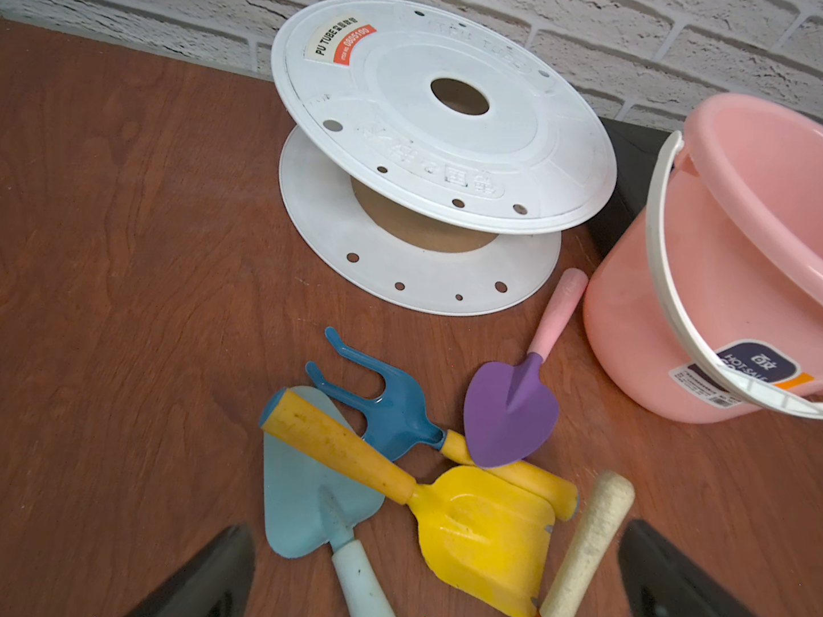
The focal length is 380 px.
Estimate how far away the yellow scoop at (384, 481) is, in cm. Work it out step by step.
Real size ~ 19.6 cm
Edges: (262, 416), (543, 567)
Apparent size = sqrt((543 - 262)**2 + (567 - 416)**2) = 319 px
Depth = focal length * real size / apparent size = 380 * 19.6 / 319 = 23.3 cm
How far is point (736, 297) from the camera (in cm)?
22.9
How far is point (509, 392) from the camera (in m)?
0.31
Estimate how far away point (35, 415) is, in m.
0.22
